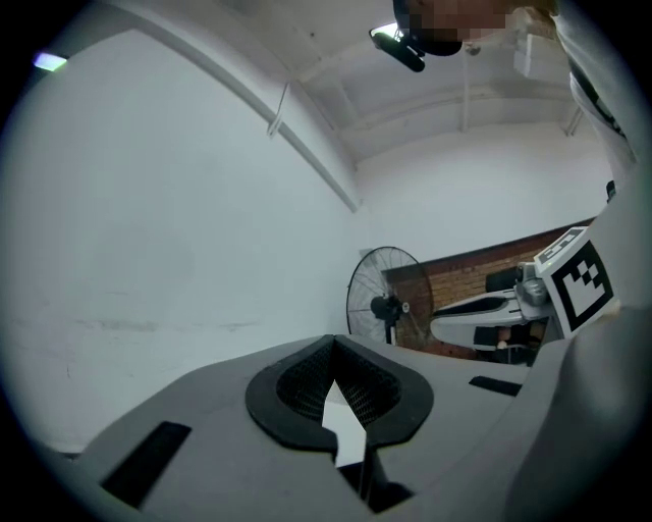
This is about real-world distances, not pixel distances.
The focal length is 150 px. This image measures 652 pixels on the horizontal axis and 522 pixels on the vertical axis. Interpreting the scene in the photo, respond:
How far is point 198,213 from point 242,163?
323mm

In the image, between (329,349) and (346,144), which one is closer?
(329,349)

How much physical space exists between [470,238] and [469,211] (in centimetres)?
29.4

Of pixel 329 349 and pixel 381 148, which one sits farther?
pixel 381 148

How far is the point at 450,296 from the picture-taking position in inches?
53.49

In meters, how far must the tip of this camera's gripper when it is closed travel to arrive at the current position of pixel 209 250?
0.47

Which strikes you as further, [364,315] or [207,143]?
[364,315]

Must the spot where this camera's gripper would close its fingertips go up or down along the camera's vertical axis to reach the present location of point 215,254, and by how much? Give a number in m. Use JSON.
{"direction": "up", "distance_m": 0.073}

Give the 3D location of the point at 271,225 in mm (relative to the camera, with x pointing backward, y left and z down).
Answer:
(-639, 258, -153)

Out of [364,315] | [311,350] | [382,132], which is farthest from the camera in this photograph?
[382,132]

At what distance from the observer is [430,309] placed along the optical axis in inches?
39.92

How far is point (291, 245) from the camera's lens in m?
0.73

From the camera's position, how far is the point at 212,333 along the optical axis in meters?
0.34

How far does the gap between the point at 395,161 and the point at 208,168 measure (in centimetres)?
217.0

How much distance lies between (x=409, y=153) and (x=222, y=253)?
7.826 feet

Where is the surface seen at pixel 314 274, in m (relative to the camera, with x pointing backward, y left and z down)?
(-0.843, 0.088, 0.078)

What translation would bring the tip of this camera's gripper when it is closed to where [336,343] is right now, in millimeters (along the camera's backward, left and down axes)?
(7, 3, 6)

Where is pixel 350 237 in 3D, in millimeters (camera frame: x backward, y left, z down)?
(-1524, -209, -239)

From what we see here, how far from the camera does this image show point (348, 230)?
1.52 metres

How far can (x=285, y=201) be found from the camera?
75.3cm

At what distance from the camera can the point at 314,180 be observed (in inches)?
42.69

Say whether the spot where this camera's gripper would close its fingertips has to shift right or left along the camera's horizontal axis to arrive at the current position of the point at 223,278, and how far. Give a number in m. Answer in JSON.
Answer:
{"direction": "left", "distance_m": 0.336}

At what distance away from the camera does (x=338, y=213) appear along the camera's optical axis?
1.38 metres

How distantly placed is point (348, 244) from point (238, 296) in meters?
1.11

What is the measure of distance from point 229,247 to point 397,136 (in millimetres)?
2402

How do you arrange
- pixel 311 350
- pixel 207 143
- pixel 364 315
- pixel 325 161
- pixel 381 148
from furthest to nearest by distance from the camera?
pixel 381 148, pixel 325 161, pixel 364 315, pixel 207 143, pixel 311 350

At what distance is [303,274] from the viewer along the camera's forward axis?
75.7 cm
